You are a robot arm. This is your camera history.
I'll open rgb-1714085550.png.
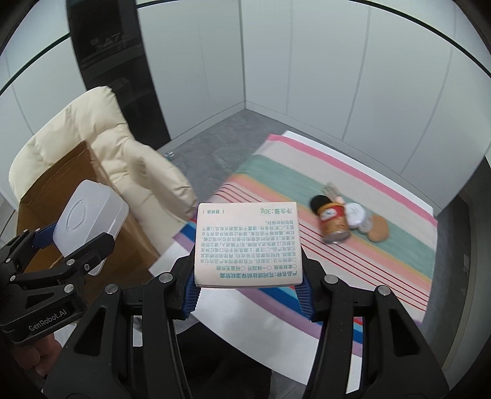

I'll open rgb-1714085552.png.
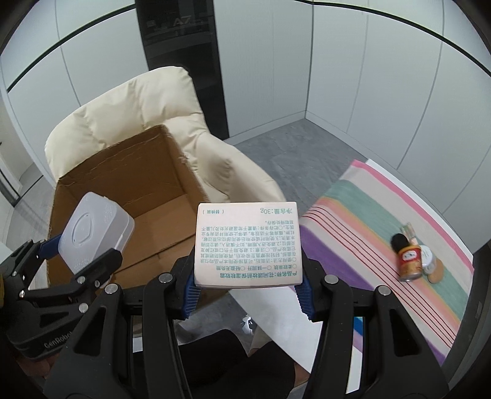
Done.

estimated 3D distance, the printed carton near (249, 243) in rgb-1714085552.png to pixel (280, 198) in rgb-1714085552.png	0.279 meters
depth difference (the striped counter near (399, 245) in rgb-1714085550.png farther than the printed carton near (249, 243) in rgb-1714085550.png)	0.229 meters
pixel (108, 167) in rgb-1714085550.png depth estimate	0.514 meters
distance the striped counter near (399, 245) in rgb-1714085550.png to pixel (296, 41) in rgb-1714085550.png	1.192 meters
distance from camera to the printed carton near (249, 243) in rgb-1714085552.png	0.083 meters
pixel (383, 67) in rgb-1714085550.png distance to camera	0.617 meters
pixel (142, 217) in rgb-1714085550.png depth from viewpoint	0.448 meters
